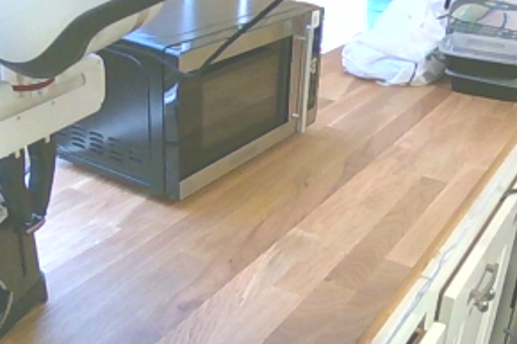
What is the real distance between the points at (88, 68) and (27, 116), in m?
0.087
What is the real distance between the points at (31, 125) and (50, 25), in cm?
22.3
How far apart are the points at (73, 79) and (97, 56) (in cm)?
3.4
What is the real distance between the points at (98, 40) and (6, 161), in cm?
21.6
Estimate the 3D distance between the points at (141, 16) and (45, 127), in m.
0.188
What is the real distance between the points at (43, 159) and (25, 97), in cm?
8.4
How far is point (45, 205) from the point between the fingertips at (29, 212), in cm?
1.8
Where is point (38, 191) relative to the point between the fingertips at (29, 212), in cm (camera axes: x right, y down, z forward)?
1.1, -2.3, -0.4
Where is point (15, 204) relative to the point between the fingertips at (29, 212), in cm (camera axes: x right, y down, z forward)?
0.0, -1.1, -3.2
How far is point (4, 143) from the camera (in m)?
0.668
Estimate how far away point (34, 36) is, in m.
0.504
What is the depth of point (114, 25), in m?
0.567
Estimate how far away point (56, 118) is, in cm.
72.1
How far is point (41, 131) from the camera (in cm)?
70.9
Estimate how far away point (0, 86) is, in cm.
64.1
